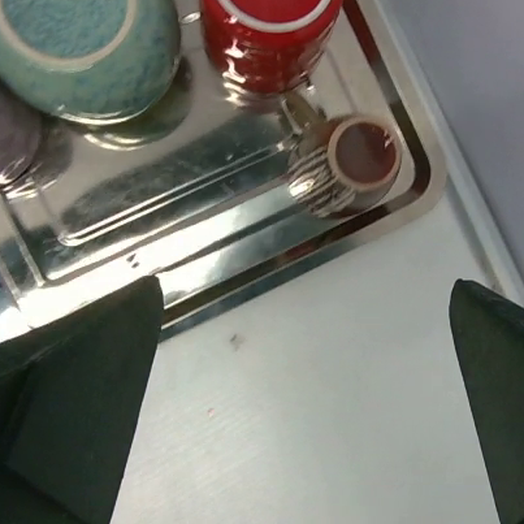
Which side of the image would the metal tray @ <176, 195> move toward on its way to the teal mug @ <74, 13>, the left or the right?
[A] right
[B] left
B
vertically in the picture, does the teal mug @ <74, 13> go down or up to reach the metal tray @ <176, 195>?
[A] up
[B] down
B
